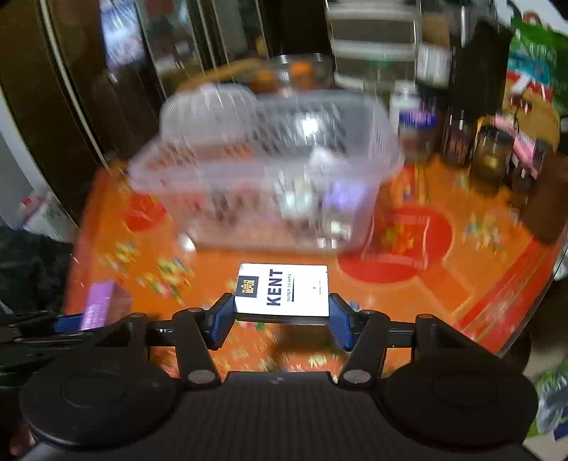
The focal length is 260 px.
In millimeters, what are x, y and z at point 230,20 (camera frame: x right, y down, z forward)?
(-349, -1479, 1332)

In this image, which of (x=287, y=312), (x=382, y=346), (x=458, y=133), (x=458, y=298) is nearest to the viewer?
(x=382, y=346)

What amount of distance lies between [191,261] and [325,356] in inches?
8.26

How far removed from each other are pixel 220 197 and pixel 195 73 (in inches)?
53.00

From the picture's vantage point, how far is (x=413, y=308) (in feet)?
0.79

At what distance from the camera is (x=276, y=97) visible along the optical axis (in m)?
0.34

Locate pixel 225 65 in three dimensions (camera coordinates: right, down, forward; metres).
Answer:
(-0.256, -0.794, 1.018)

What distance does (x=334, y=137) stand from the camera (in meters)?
0.36

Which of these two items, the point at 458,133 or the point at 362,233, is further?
the point at 458,133

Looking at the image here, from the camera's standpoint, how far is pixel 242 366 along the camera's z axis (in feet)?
0.77

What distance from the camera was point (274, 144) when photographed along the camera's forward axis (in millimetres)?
387

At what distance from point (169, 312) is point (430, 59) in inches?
21.91

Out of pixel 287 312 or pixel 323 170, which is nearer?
pixel 287 312

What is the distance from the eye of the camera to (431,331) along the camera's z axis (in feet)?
0.25

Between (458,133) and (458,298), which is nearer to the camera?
(458,298)

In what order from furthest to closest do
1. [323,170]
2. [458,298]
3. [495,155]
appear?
1. [495,155]
2. [458,298]
3. [323,170]

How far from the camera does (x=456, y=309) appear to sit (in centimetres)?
22.8

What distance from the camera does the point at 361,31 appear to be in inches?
17.80

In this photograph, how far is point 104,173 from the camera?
1.999 ft

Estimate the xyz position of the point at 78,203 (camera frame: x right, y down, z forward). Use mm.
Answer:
(-1020, -167, 1036)

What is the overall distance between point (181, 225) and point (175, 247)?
4.5cm

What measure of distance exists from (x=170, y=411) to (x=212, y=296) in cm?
26.0

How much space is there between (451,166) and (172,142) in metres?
0.46
